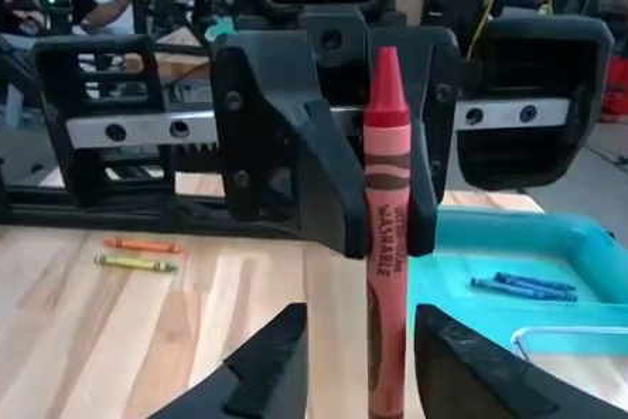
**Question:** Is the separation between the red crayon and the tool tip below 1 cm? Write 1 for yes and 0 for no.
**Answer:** 0

